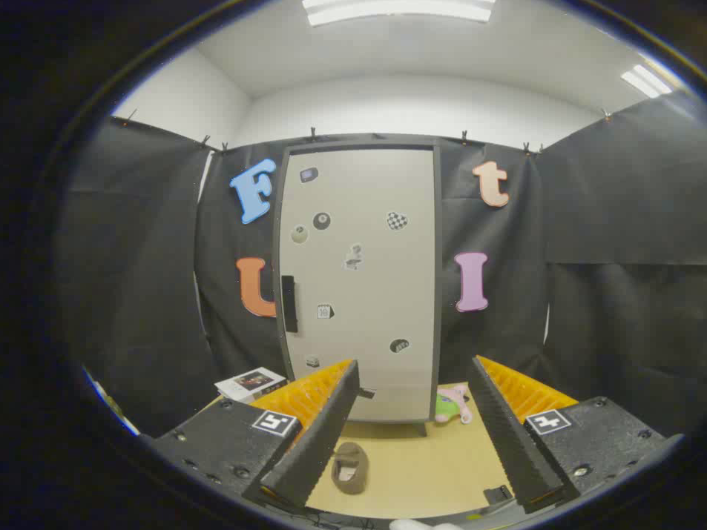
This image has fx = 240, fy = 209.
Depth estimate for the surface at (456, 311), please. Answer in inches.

43.9

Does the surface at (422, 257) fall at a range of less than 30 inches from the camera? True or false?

True.

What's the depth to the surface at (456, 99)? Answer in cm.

108.8

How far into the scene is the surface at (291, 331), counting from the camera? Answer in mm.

547

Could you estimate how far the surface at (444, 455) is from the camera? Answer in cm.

42.0

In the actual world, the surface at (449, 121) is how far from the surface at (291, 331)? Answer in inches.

56.5

